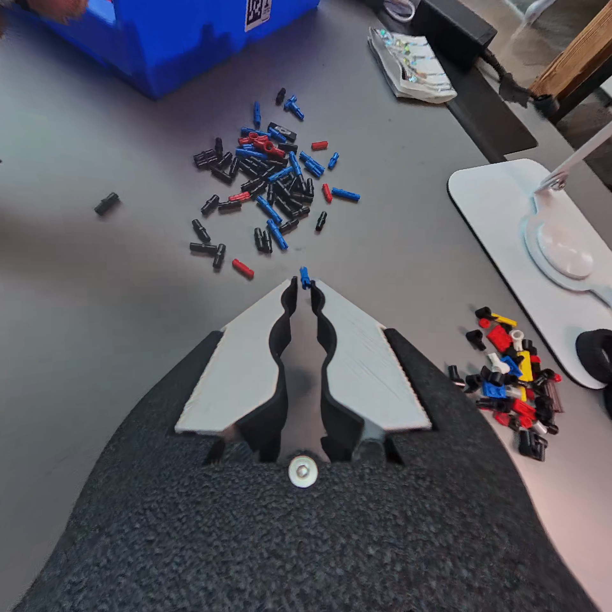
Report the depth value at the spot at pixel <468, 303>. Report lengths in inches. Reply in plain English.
The spot at pixel <468, 303> appears at a camera distance of 8.2 inches.

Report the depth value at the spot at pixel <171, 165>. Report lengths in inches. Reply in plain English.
The spot at pixel <171, 165> appears at a camera distance of 7.2 inches.

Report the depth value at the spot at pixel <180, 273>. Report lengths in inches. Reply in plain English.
The spot at pixel <180, 273> appears at a camera distance of 6.2 inches.

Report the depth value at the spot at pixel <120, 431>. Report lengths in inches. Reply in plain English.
The spot at pixel <120, 431> appears at a camera distance of 2.4 inches.

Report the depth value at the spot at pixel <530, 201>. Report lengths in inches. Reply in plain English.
The spot at pixel <530, 201> appears at a camera distance of 10.8 inches.

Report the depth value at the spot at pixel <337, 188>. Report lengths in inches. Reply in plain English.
The spot at pixel <337, 188> appears at a camera distance of 8.5 inches.

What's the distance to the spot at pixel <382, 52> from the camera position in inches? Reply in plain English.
The camera sees the spot at pixel <382, 52> at a depth of 11.3 inches.

